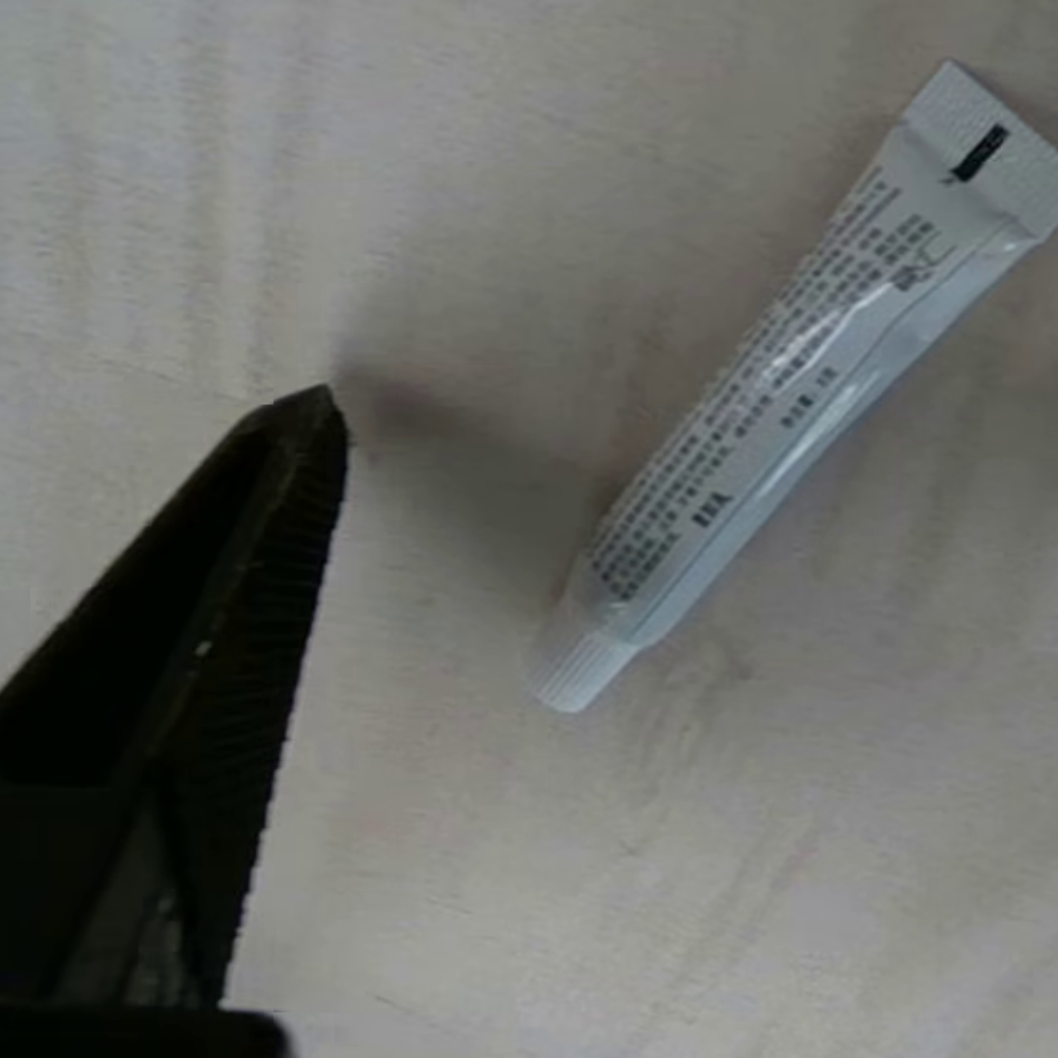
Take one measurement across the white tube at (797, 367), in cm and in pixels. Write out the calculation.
True size ≈ 7.1 cm
Edges: (555, 634), (1023, 120)
Size in the image = √((1023 - 555)² + (634 - 120)²) = 695 px
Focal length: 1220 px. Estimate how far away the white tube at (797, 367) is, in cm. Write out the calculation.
Depth = focal length · true size / size in the image = 1220 · 7.1 / 695 = 12.5 cm
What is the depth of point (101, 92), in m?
0.119
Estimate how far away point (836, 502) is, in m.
0.132
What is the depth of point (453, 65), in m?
0.115
